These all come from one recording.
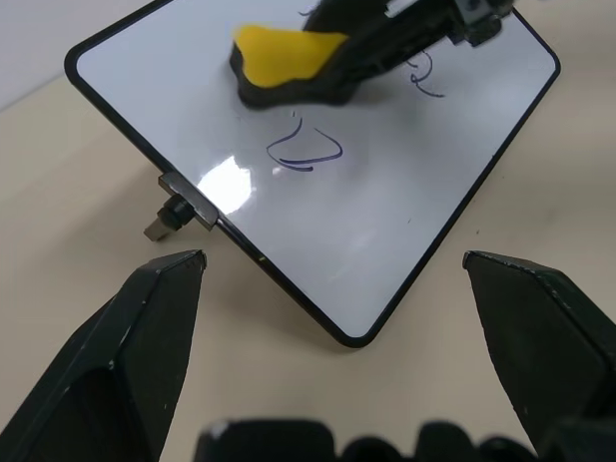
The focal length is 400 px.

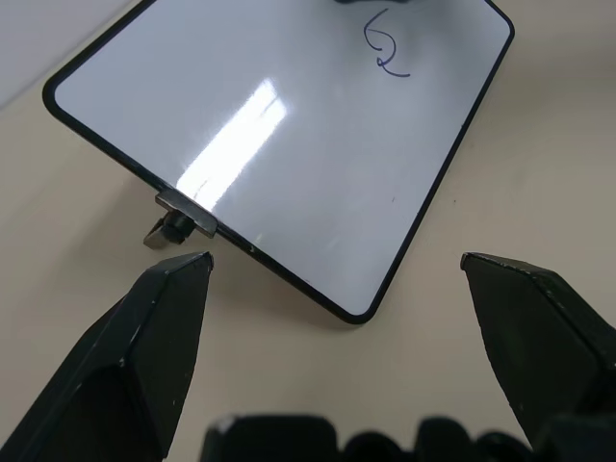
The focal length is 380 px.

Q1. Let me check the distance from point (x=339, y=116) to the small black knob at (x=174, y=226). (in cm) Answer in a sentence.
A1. Measured point to point, point (x=339, y=116) and the small black knob at (x=174, y=226) are 11.7 cm apart.

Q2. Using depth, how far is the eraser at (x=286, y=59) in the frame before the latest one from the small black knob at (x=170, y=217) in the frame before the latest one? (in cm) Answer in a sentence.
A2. Between the eraser at (x=286, y=59) in the frame before the latest one and the small black knob at (x=170, y=217) in the frame before the latest one, the distance is 9.0 cm.

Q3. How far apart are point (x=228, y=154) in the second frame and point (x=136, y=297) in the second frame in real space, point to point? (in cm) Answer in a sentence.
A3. Point (x=228, y=154) in the second frame and point (x=136, y=297) in the second frame are 14.1 cm apart.

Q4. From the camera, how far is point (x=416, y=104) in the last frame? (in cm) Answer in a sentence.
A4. The distance between the lens and point (x=416, y=104) in the last frame is 25.0 cm.

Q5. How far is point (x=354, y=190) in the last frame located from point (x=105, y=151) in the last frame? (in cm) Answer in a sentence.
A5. From point (x=354, y=190) in the last frame to point (x=105, y=151) in the last frame it is 13.1 cm.

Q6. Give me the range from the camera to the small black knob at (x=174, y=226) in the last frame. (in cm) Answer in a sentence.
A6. The small black knob at (x=174, y=226) in the last frame sits 17.7 cm from the camera.

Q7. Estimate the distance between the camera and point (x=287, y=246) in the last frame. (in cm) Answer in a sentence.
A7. The distance between the lens and point (x=287, y=246) in the last frame is 20.1 cm.

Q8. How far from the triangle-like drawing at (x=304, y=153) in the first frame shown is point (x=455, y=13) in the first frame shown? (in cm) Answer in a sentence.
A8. distance from point (x=455, y=13) in the first frame shown to the triangle-like drawing at (x=304, y=153) in the first frame shown is roughly 9.4 cm

